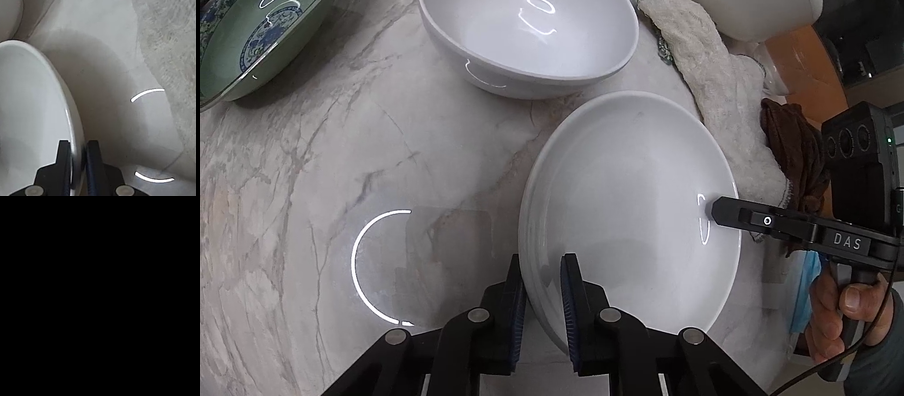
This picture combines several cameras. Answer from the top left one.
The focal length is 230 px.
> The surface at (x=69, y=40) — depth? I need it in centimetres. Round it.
Somewhere near 17 cm.
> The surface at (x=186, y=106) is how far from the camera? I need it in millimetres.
About 102 mm.
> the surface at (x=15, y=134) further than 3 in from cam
yep
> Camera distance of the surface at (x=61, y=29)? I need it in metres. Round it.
Estimated at 0.17 m.
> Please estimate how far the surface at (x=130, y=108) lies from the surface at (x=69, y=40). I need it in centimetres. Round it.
Close to 7 cm.
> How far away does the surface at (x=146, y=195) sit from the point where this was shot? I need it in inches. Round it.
3 in.
